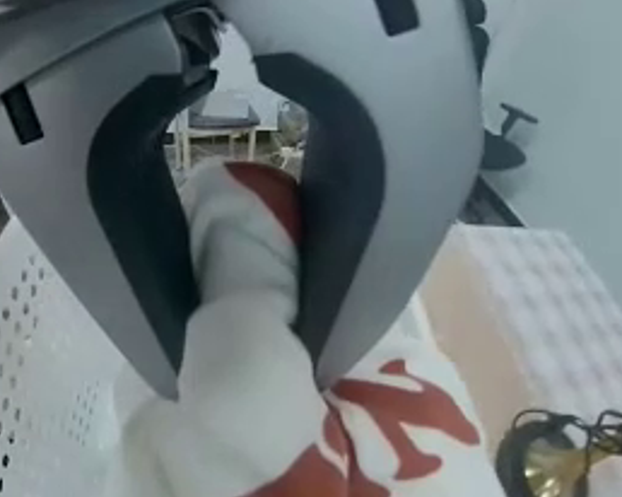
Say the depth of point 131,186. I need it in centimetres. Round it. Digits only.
9
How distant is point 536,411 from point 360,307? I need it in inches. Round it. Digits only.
17
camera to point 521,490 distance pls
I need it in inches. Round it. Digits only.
12
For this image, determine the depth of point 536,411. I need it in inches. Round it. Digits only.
15
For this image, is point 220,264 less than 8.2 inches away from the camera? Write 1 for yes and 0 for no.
1
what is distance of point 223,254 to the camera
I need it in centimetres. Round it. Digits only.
10
